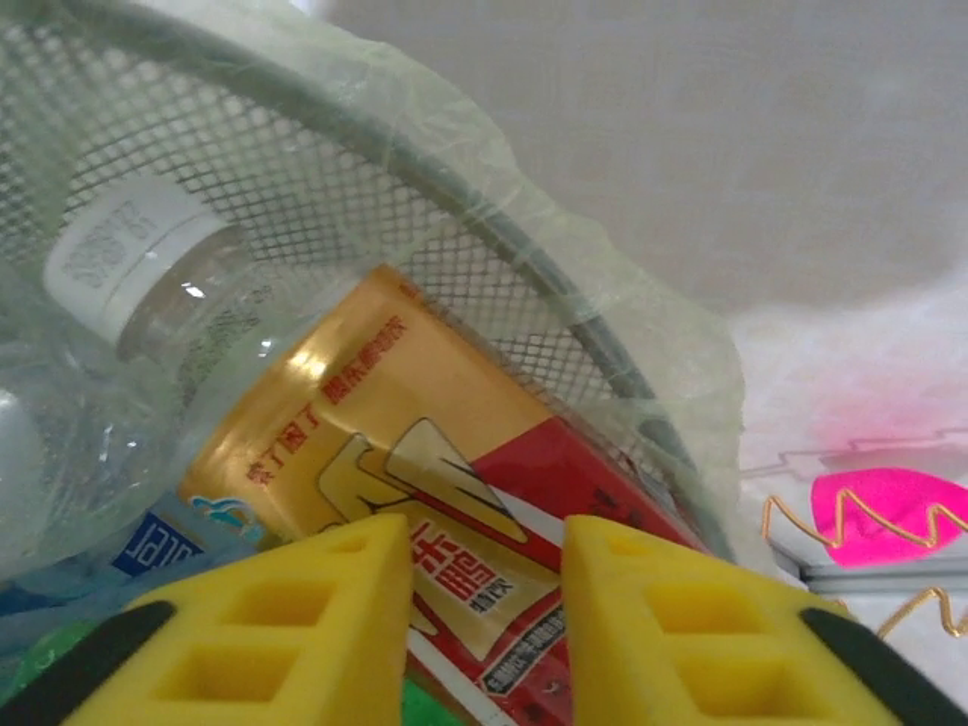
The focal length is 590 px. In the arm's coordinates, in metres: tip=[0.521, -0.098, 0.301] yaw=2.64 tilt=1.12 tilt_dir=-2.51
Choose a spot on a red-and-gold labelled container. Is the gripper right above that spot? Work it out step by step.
Red-and-gold labelled container: at (456, 501)
Going straight down, the gripper lands at: (467, 548)
Offset right in the image ≈ -0.003 m
Offset up in the image ≈ 0.007 m
Image right, in the arm's axes = (cos(yaw), sin(yaw)) = (cos(2.64), sin(2.64)) = (-0.877, 0.481)
Image up, in the arm's axes = (-sin(yaw), cos(yaw)) = (-0.481, -0.877)
Move = offset right · image right + offset up · image up = -0.003 · (-0.877, 0.481) + 0.007 · (-0.481, -0.877) = (-0.001, -0.008) m
New position = tip + move = (0.521, -0.098) + (-0.001, -0.008) = (0.520, -0.106) m
Length of the move = √((-0.001)² + (-0.008)²) = 0.008 m
Lined up (within 0.02 m)? 0.008 < 0.02, so yes
